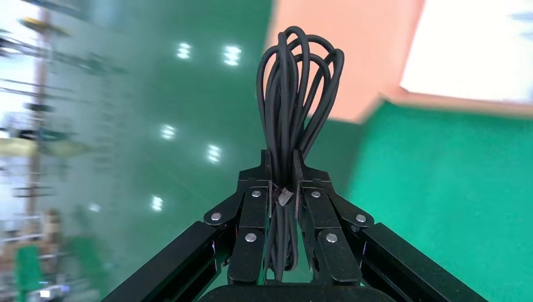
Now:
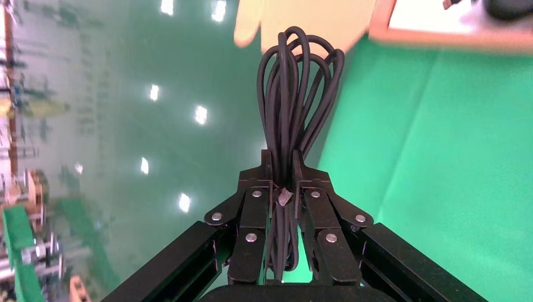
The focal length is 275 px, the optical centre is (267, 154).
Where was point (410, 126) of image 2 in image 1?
[432, 180]
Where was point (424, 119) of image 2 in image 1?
[446, 174]
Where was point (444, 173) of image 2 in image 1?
[471, 227]
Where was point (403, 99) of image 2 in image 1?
[423, 155]
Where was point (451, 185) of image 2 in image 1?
[480, 240]
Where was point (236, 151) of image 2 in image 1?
hidden
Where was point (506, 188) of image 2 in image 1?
out of view
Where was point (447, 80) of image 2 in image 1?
[466, 138]
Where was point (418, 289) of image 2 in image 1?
on the gripper
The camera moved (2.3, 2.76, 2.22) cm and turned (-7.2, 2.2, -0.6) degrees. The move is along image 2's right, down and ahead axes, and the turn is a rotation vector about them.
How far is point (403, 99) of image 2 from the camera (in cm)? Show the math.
In image 1: (423, 155)
Lens distortion: small
Without the rotation = (423, 155) rotated by (7.2, -2.2, 0.6) degrees = (411, 122)
Parallax in y = 122 − 99 = 23 px
Pixels from centre = 122 − 154 = -32 px
Depth = (focal length × move down − pixels from centre × move ahead) ÷ parallax = (275 × 2.76 − (-32) × 2.22) ÷ 23 = (759 − (-71.04)) ÷ 23 = 830.04 ÷ 23 = 36.1 cm
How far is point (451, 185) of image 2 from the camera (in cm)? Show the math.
In image 1: (480, 240)
Lens distortion: small
Without the rotation = (480, 240) rotated by (7.2, -2.2, 0.6) degrees = (457, 204)
Parallax in y = 204 − 185 = 19 px
Pixels from centre = 204 − 154 = 50 px
Depth = (focal length × move down − pixels from centre × move ahead) ÷ parallax = (275 × 2.76 − 50 × 2.22) ÷ 19 = (759 − 111) ÷ 19 = 648 ÷ 19 = 34.1 cm
